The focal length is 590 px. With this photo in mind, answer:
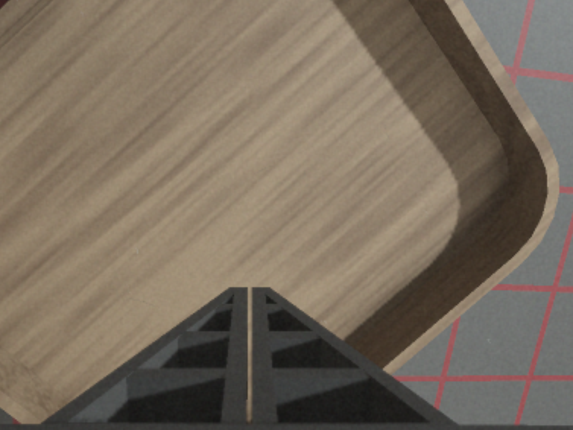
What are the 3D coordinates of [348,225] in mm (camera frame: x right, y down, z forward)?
(25, 4, 237)

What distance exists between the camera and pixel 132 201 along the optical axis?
0.695 ft

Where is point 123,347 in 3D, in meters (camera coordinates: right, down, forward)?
(-0.064, 0.052, 0.227)

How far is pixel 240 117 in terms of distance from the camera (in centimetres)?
21.4

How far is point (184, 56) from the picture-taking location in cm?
20.2

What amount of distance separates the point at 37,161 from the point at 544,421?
0.267 metres

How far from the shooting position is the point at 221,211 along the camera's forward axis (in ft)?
0.727

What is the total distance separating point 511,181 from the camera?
249 mm

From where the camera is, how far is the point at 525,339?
0.281 m

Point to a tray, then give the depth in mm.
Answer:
[192,164], 214 mm

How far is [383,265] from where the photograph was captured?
0.247 m

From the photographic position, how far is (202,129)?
0.693 feet
